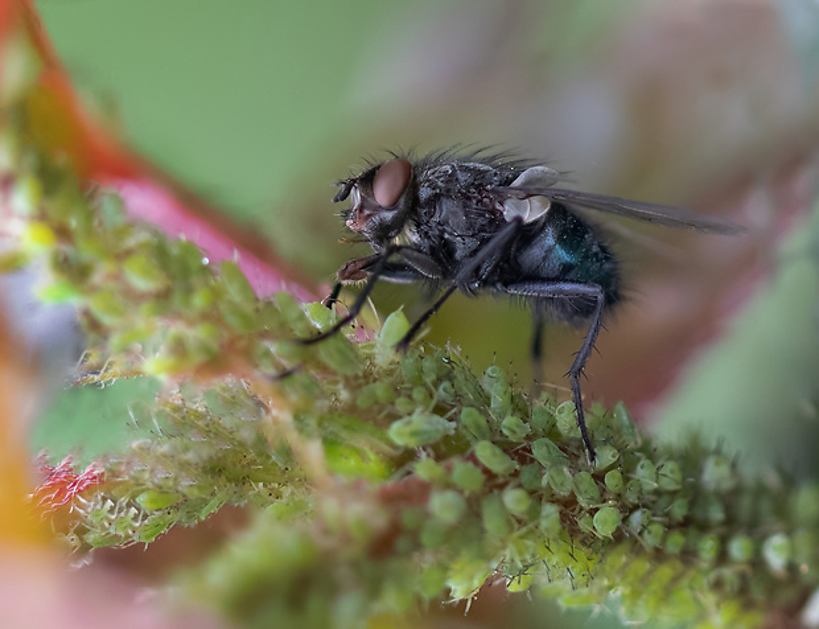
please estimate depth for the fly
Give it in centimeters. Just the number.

3.2

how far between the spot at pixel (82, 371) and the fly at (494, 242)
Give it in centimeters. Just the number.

1.2

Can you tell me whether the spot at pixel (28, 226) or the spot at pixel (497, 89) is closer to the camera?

spot at pixel (28, 226)

